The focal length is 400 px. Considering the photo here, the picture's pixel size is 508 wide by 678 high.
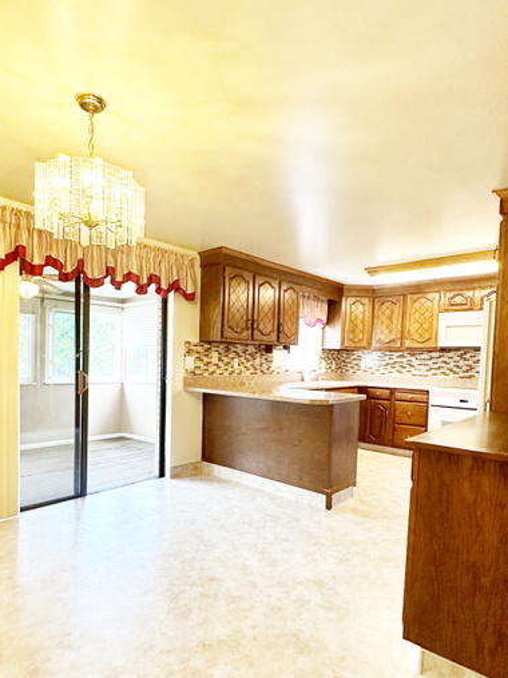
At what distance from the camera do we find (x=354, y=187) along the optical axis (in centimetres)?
274

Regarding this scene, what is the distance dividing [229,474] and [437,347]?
123 inches

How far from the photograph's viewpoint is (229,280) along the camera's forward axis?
4.24m

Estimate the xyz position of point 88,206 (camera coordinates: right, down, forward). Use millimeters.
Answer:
(-728, -561, 1773)

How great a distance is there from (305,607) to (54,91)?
2.63 m

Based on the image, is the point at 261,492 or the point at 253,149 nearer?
the point at 253,149

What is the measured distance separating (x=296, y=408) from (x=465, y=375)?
3.03 meters

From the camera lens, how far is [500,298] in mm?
2583

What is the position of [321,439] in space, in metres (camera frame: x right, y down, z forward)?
(0.57, 0.89, 3.38)

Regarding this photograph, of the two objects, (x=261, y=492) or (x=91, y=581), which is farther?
(x=261, y=492)

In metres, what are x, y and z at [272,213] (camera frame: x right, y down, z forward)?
(0.12, -0.92, 3.18)

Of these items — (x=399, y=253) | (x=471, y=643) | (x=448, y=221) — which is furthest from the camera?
(x=399, y=253)

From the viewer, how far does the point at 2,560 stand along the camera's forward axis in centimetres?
218

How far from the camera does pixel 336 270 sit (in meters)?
5.15

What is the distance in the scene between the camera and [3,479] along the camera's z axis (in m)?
2.76

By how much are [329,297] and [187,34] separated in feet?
15.0

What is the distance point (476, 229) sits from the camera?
3606 millimetres

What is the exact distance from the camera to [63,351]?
370cm

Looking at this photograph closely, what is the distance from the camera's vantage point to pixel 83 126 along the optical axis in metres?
2.01

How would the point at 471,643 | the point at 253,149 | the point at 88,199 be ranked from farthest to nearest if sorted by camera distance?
the point at 253,149 → the point at 88,199 → the point at 471,643

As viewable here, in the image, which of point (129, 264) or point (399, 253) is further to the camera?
point (399, 253)

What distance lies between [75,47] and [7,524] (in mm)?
2920

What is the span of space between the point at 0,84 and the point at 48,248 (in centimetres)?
151
